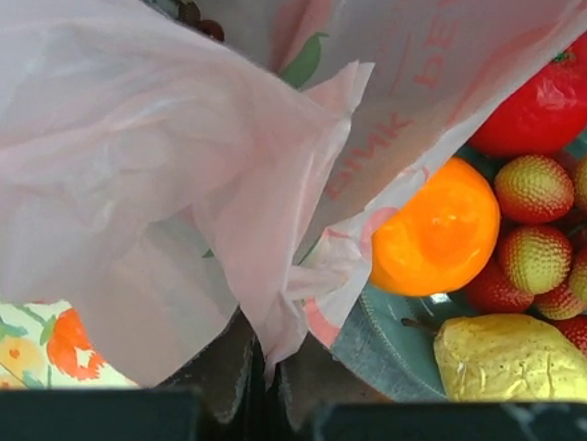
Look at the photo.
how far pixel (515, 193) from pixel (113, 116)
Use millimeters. Roughly 211 mm.
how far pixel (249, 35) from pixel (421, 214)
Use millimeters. Roughly 141 mm.
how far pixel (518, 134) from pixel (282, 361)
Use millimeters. Roughly 228 mm.
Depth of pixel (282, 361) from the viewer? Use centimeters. Pixel (282, 361) sits about 9 cm away.
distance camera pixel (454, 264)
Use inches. Its depth is about 11 in.
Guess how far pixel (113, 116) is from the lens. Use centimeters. Its depth is about 15 cm.
